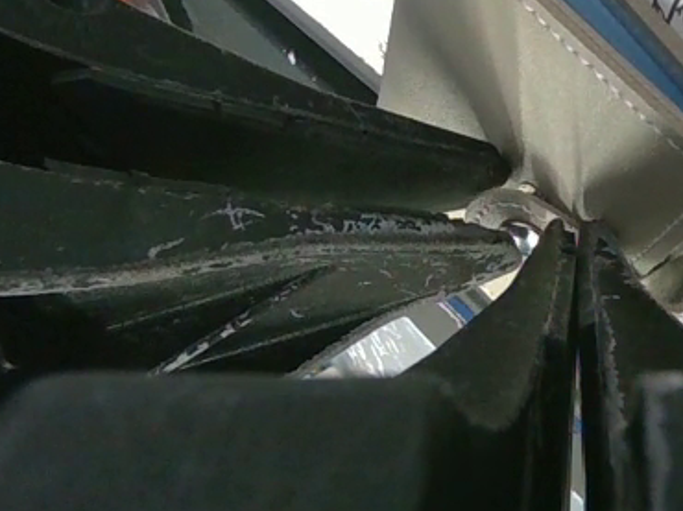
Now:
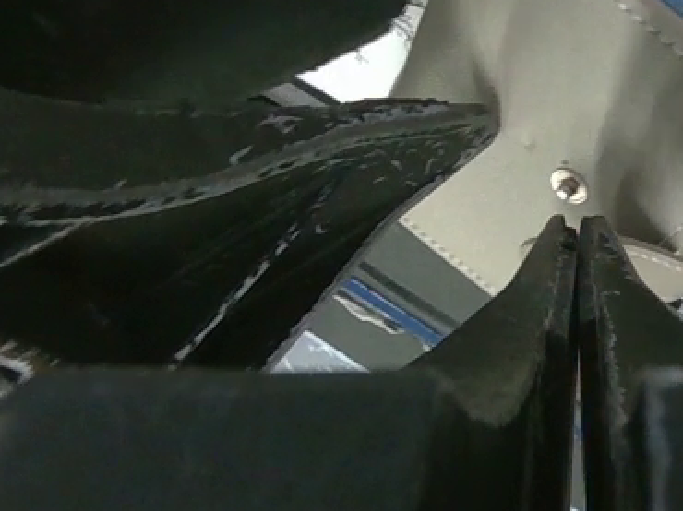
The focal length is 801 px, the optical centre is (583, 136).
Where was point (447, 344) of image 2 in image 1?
on the gripper
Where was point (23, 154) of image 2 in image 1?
moved
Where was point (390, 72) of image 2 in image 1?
[354, 2]
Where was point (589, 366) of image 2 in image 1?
on the gripper
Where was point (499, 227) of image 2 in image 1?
hidden
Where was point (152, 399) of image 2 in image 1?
on the gripper
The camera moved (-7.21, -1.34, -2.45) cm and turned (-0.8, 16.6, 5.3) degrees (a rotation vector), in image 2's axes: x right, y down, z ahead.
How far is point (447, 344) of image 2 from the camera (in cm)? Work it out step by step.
Match in image 1: it moves with the camera, so can't triangulate
Depth: about 8.9 cm
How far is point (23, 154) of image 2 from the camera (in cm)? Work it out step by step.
Match in image 1: it moved, so can't triangulate
Depth: about 9.0 cm
